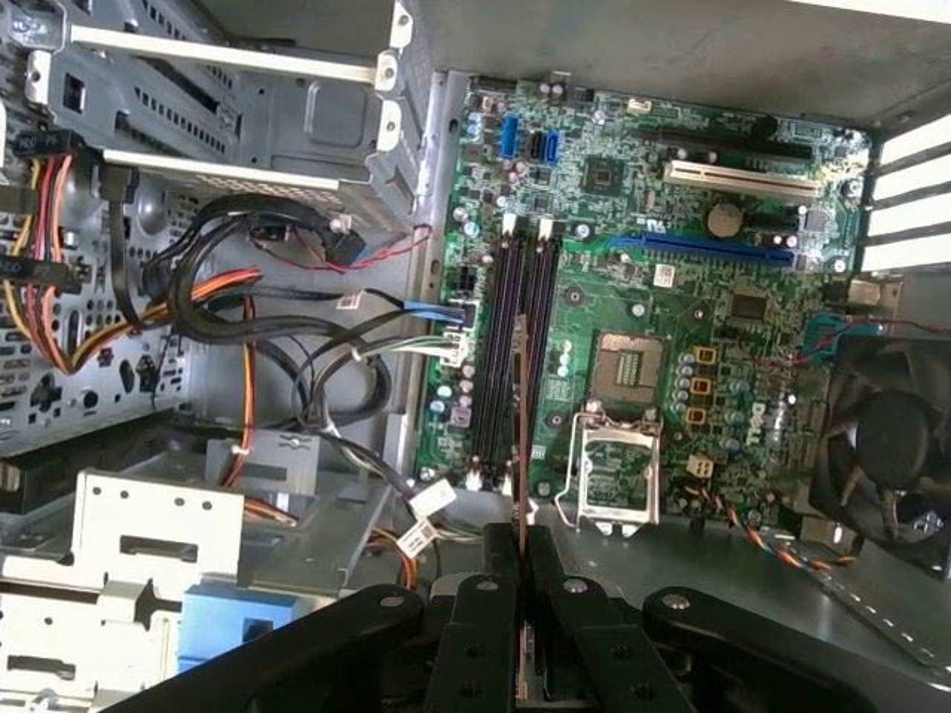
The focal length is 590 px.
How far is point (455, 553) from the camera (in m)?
0.364
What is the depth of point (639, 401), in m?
0.353
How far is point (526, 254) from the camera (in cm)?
34.1
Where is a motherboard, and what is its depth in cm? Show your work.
Position in the image: (664, 244)
Edge pixels: (599, 525), (672, 103)
Size in the image = sqrt((672 - 599)**2 + (525 - 103)**2) = 428 px
Actual size ~ 24.8 cm
Depth = focal length * actual size / size in the image = 590 * 24.8 / 428 = 34.2 cm
